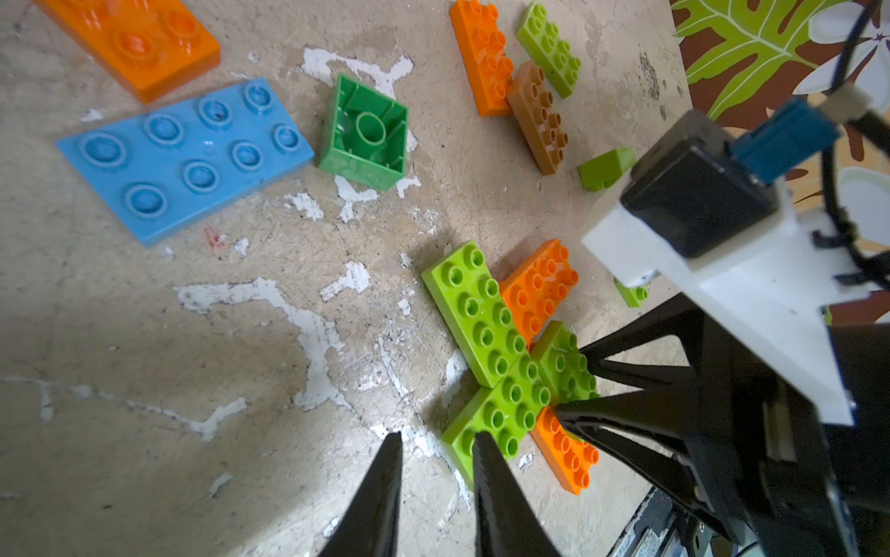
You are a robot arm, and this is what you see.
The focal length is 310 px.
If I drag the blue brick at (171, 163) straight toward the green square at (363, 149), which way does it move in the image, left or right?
Right.

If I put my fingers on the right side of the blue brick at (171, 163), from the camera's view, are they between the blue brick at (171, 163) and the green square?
Yes.

